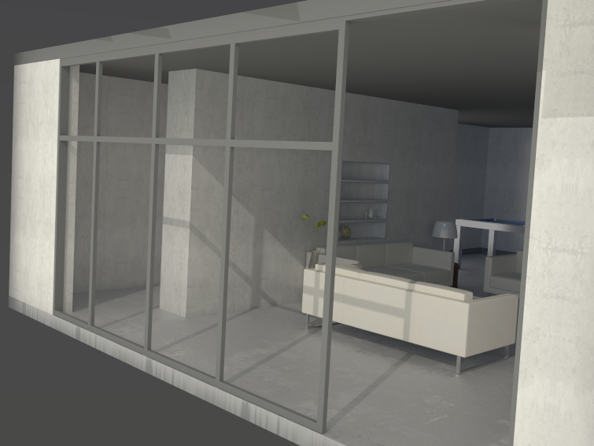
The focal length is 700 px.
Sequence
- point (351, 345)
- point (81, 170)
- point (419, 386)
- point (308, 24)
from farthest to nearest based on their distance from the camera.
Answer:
point (81, 170), point (351, 345), point (419, 386), point (308, 24)

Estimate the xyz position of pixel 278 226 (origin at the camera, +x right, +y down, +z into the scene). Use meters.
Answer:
(-0.21, 0.04, 7.88)

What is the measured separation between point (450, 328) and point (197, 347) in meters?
2.14

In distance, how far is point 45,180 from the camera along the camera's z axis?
6.98 meters

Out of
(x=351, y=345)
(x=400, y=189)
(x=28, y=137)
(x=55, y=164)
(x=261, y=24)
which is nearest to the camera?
(x=261, y=24)

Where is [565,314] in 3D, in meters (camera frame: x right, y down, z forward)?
(1.20, 0.41, 3.13)

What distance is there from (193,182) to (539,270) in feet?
14.5

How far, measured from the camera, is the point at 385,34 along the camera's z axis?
179 inches

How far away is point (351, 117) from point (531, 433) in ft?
18.9

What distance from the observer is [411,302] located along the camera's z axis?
5944 millimetres

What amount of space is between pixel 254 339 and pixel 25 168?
309 cm

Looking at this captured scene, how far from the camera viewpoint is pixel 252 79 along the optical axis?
7407mm

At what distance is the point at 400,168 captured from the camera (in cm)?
929

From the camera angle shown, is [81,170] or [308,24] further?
[81,170]

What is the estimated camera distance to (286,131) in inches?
308

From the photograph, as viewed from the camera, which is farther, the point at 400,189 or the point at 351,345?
the point at 400,189

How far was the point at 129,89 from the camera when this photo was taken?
8229mm

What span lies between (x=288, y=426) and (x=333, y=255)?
3.84 feet

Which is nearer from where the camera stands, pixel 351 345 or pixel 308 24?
pixel 308 24

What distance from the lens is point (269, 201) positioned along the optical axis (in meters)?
7.74

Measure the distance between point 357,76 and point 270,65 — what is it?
929mm

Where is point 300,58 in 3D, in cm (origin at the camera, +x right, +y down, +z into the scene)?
(3, -138, 584)

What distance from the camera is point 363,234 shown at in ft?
30.3
